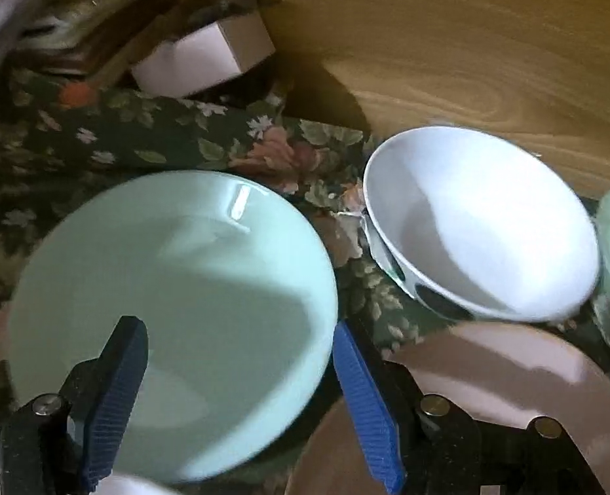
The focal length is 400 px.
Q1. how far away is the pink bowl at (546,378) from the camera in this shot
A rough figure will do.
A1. 0.17 meters

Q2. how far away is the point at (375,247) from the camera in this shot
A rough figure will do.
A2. 0.22 meters

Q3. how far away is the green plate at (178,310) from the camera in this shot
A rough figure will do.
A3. 0.21 meters

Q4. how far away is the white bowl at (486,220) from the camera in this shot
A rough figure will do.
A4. 0.26 meters

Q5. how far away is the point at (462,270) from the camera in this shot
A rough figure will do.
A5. 0.24 meters

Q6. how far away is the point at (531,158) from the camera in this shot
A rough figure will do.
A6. 0.26 meters

